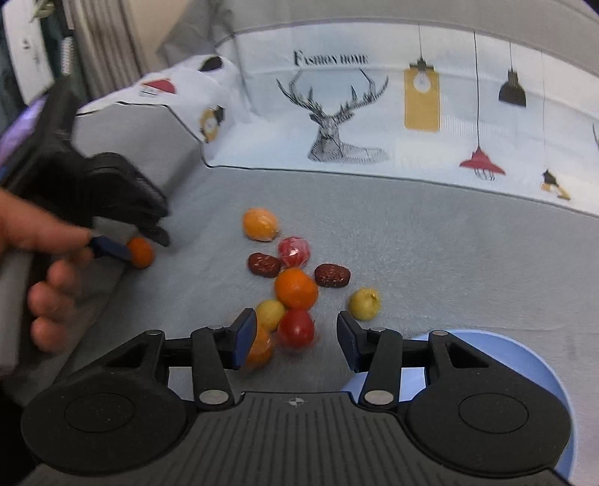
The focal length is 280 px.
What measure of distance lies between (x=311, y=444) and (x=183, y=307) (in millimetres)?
243

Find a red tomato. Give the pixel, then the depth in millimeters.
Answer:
(296, 329), 207 millimeters

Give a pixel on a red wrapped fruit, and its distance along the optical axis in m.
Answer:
(294,252), 0.262 m

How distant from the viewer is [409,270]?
0.25 meters

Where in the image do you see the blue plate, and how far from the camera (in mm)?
[524,359], 148 mm

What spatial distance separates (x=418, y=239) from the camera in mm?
277

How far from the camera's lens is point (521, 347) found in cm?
15.2

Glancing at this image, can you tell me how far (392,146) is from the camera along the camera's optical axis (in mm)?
403

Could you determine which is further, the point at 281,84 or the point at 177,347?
the point at 281,84

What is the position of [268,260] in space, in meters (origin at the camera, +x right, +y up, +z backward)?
(-0.027, -0.008, -0.267)

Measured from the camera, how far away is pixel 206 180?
0.41m

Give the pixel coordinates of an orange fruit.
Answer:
[260, 348]

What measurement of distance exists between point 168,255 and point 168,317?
9.1 centimetres

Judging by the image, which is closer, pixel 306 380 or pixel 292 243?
pixel 306 380

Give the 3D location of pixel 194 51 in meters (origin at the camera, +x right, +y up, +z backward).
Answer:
(-0.250, 0.487, -0.520)

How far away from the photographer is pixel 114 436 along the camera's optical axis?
1.47 inches

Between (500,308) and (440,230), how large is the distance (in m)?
0.11

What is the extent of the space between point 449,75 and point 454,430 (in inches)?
19.49

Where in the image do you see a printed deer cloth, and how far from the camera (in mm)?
(374, 112), 413 mm

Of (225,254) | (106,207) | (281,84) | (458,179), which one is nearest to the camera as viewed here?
(106,207)

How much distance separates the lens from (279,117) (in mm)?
477

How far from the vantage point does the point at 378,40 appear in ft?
1.16
